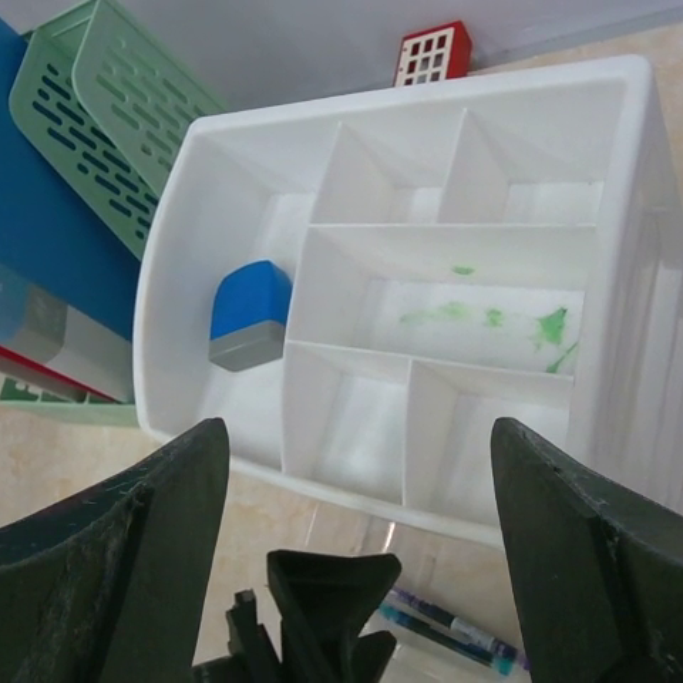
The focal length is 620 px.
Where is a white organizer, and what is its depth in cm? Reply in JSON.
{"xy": [457, 205], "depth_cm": 24.8}
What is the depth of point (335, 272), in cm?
28.3
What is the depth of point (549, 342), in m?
0.252
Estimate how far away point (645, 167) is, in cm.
20.2
